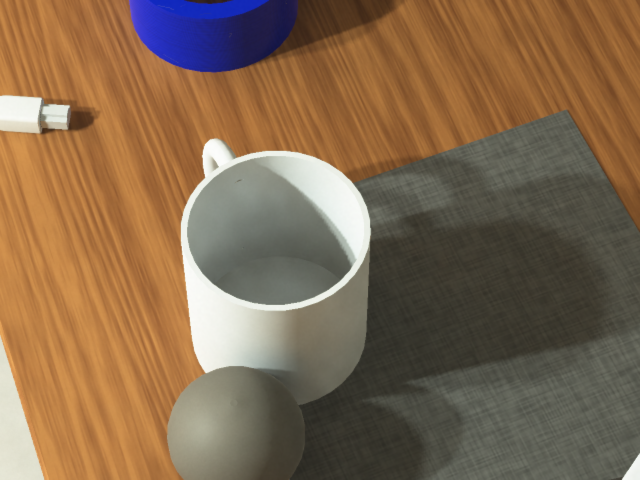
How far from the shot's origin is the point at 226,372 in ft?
3.022

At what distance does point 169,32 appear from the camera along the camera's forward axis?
107.0 cm

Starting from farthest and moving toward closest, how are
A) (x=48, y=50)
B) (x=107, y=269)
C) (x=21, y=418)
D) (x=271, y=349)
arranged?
1. (x=21, y=418)
2. (x=48, y=50)
3. (x=107, y=269)
4. (x=271, y=349)

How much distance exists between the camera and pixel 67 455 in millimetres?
964

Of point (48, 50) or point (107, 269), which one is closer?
point (107, 269)

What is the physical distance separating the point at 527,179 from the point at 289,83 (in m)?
0.146

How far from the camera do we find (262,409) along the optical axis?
2.971 ft

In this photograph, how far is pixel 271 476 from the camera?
910mm

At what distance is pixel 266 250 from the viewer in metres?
1.015

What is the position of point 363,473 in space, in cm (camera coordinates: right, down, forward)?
(2.2, 11.6, 95.8)

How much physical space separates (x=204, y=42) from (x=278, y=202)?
0.136 meters

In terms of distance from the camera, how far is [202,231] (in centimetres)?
95.8

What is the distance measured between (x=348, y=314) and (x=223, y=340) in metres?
0.062

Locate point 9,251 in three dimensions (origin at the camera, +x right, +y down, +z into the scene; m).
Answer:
(-0.165, 0.006, 1.028)

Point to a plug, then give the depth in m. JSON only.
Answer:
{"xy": [31, 114], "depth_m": 1.059}

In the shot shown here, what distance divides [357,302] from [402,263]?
0.094 metres

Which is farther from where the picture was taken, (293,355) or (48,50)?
(48,50)

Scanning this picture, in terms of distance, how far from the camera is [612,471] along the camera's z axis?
37.76 inches
